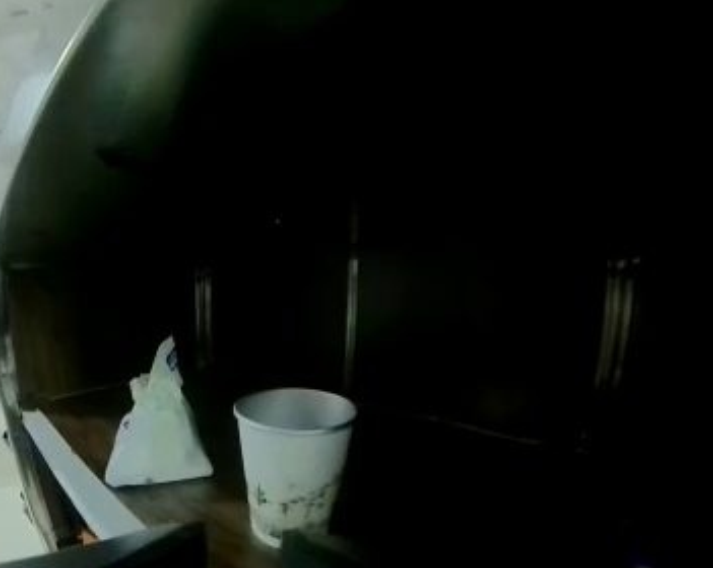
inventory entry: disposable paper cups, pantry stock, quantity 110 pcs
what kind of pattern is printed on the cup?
a leafy plant design near the bottom

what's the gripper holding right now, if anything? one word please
nothing

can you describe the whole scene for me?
it's a dim view of a dark brown surface, with most of the background in deep shadow. a white cup stands on the surface with a crumpled white bag to its left. there's also a pale strip near the left edge, and the tips of something dark along the bottom.

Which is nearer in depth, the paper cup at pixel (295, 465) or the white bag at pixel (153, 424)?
The paper cup

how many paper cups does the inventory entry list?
110 pcs

